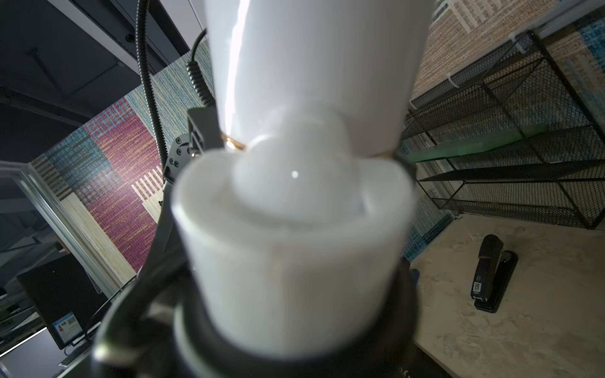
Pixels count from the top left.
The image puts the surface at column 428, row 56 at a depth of 21.4 inches.
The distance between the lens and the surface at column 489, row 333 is 15.8 inches.
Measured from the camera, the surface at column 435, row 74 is 21.9 inches away.
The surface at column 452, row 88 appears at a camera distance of 19.4 inches.
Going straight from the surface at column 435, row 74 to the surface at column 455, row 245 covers 18.0 inches.
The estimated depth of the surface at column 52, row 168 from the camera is 25.1 inches.
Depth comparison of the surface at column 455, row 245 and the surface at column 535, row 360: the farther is the surface at column 455, row 245.
